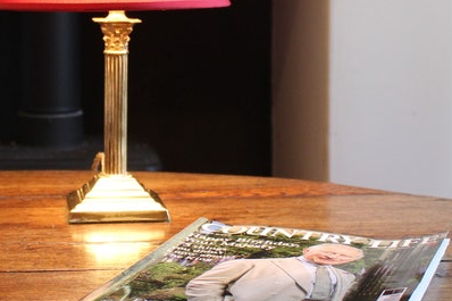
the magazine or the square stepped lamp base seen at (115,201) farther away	The square stepped lamp base
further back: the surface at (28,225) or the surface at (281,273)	The surface at (28,225)
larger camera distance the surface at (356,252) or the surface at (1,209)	The surface at (1,209)
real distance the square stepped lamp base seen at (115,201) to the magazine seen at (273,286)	0.29 m
